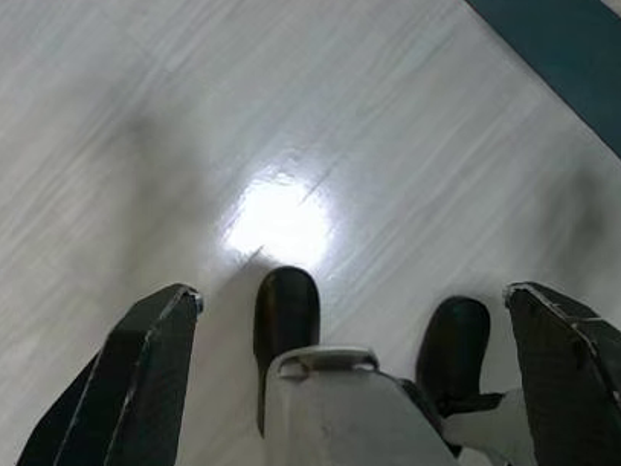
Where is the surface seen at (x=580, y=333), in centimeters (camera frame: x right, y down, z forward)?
(3.8, 1.4, 8.6)

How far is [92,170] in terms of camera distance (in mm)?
624

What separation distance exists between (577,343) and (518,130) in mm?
624

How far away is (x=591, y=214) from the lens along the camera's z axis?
2.238 feet

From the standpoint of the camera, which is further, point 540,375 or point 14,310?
point 14,310

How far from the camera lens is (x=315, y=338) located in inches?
24.52

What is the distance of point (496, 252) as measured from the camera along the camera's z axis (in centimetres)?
67.2

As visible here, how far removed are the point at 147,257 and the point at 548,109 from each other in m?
0.455

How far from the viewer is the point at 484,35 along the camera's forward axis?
0.659 metres

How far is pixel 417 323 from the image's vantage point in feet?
2.178

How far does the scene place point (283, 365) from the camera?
1.280 ft

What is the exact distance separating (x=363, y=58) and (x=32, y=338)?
0.443 m

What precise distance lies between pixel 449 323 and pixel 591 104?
0.900 ft

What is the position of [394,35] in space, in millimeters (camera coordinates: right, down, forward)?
(88, -206, 649)

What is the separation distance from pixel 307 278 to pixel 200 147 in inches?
6.80

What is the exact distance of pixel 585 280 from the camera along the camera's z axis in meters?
0.683

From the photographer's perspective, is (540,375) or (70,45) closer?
(540,375)

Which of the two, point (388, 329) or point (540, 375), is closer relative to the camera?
point (540, 375)

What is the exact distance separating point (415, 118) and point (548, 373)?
58.3cm

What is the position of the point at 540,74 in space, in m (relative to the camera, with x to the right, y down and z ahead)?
(0.250, -0.172, 0.670)

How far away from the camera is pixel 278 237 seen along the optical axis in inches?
25.39
